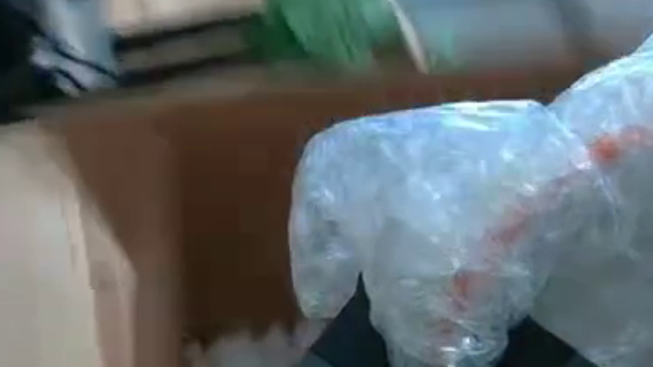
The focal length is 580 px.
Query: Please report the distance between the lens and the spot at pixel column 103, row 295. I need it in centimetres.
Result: The spot at pixel column 103, row 295 sits about 44.6 centimetres away.
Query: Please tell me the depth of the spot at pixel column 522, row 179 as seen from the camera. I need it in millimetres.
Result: Around 91 millimetres.
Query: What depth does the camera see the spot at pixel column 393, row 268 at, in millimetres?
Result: It's roughly 87 millimetres from the lens.
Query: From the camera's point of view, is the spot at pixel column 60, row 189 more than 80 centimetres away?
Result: nope
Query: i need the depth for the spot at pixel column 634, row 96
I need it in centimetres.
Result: About 10.5 centimetres from the camera.
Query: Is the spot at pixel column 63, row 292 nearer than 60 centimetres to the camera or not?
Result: yep
